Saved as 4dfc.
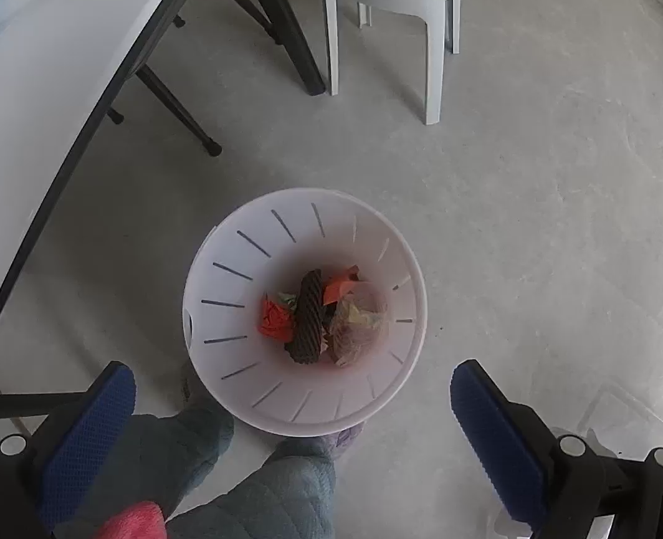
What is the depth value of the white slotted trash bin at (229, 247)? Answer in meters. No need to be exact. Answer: 0.43
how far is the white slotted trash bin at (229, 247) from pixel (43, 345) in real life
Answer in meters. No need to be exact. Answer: 1.05
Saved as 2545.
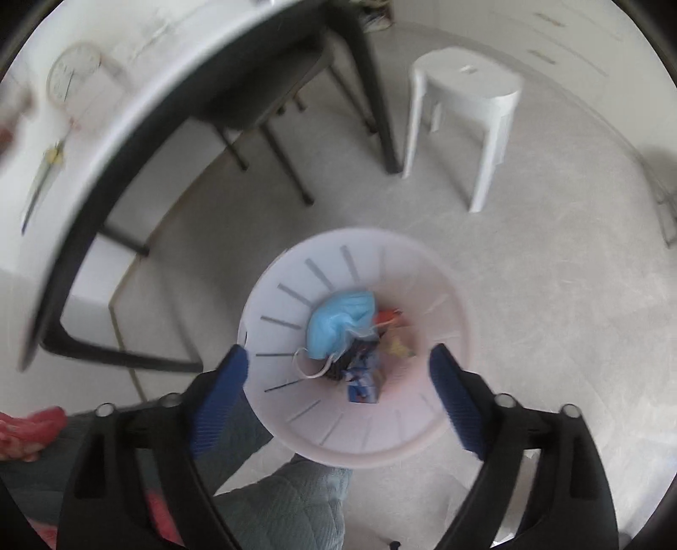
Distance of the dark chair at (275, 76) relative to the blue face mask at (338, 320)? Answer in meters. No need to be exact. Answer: 0.68
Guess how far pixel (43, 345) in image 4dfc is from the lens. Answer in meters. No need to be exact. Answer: 1.00
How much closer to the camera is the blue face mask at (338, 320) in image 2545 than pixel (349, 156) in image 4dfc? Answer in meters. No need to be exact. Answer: 0.55
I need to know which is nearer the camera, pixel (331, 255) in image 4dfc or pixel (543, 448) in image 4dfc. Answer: pixel (543, 448) in image 4dfc
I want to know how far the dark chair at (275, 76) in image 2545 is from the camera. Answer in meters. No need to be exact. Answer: 0.56
